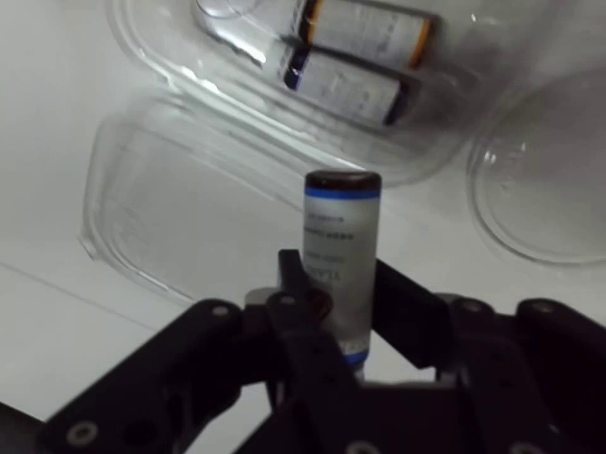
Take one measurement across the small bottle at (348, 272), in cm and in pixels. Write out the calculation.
True span ≈ 2.3 cm
Endpoints: (304, 269), (375, 274)
Span in pixels = √((375 - 304)² + (274 - 269)²) = 71 px
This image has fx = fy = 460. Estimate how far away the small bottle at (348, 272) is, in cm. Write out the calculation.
Depth = focal length × true span / span in pixels = 460 × 2.3 / 71 = 14.9 cm
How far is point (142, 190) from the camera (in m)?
0.329
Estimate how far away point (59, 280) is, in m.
0.387
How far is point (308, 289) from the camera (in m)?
0.146
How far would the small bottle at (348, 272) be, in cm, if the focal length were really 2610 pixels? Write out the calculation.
Depth = focal length × true span / span in pixels = 2610 × 2.3 / 71 = 84.5 cm
